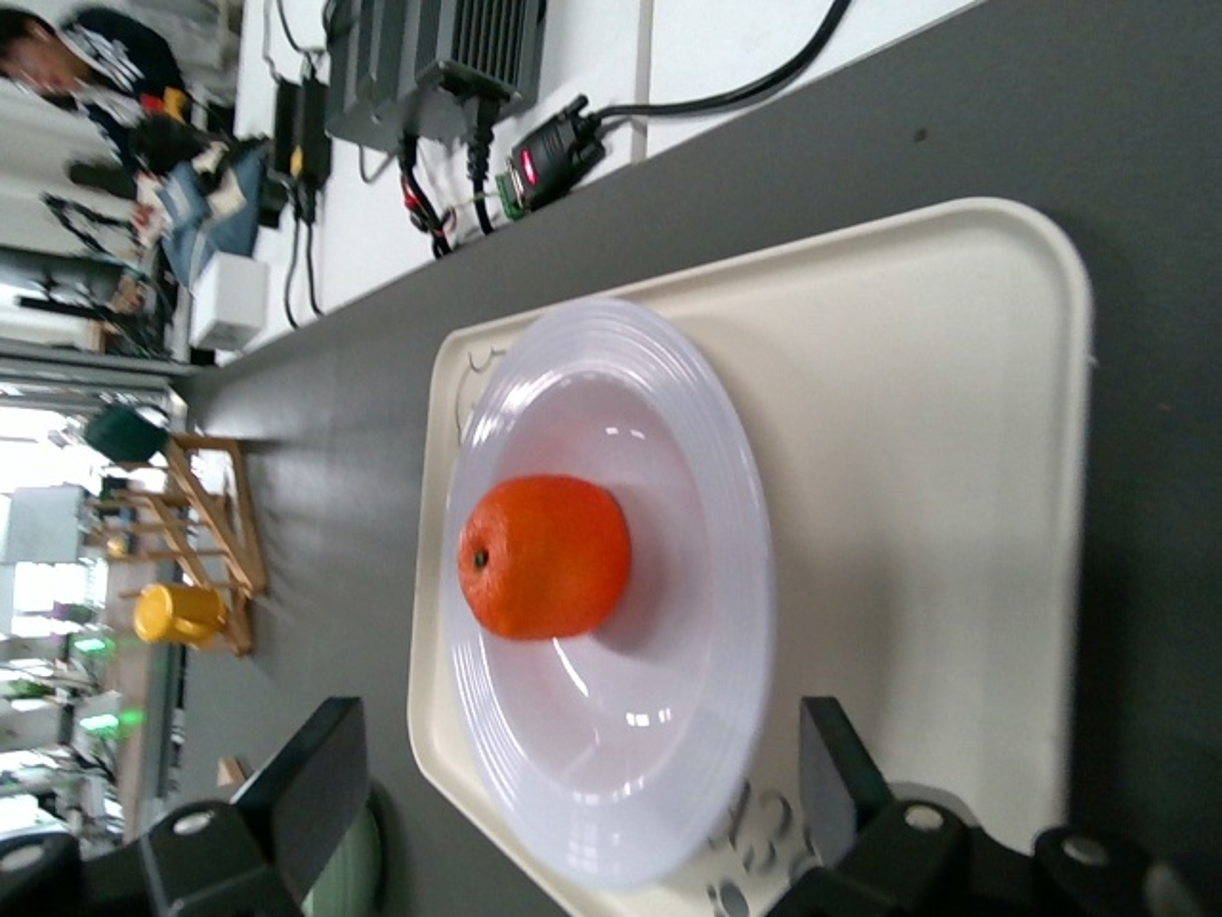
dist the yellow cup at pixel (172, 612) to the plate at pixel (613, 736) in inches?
30 in
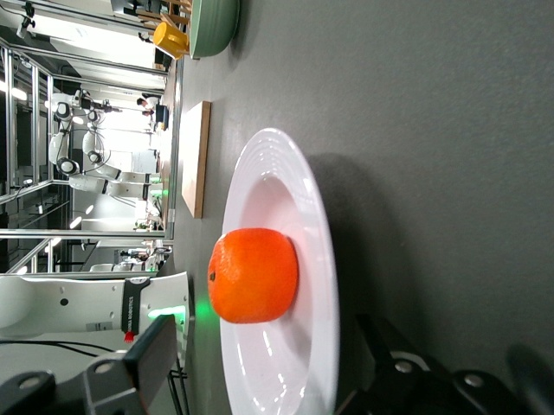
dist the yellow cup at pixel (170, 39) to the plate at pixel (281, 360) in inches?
35 in
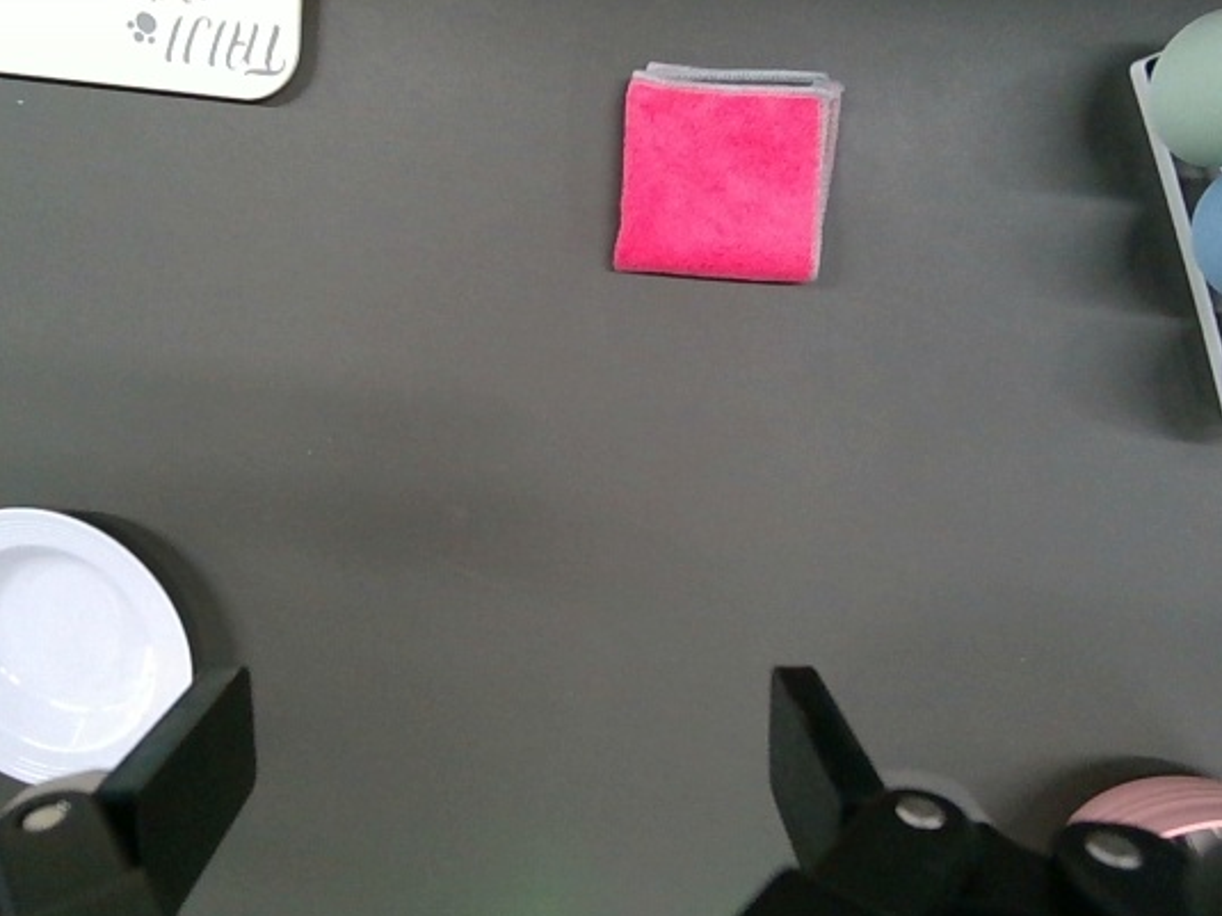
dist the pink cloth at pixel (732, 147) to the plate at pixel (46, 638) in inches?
24 in
